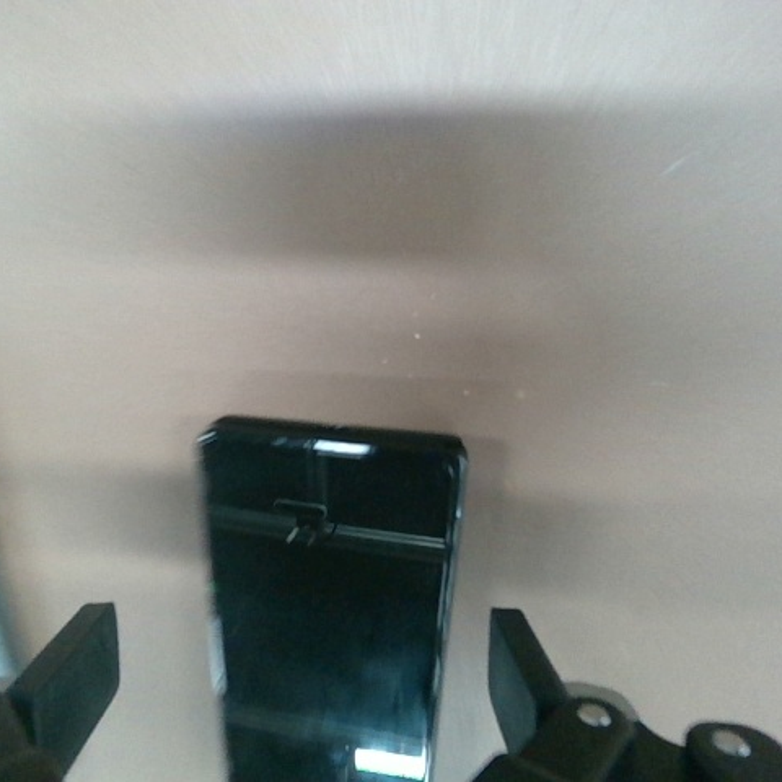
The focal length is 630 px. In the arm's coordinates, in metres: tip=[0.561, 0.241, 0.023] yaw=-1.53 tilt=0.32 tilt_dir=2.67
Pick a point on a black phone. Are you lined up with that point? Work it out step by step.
Black phone: pixel (331, 605)
Spot straight below the gripper: (320, 586)
Error right in the picture ≈ 0.003 m
Error up in the picture ≈ -0.007 m
Picture right, in the arm's axes = (cos(yaw), sin(yaw)) = (cos(-1.53), sin(-1.53)) = (0.041, -0.999)
Picture up, in the arm's axes = (-sin(yaw), cos(yaw)) = (0.999, 0.041)
Move = error right × picture right + error up × picture up = 0.003 × (0.041, -0.999) + (-0.007) × (0.999, 0.041) = (-0.007, -0.003) m
Goal = tip + move = (0.561, 0.241) + (-0.007, -0.003) = (0.554, 0.238) m
Distance to move = √((-0.007)² + (-0.003)²) = 0.008 m
Lined up (within 0.02 m)? 0.008 < 0.02, so yes
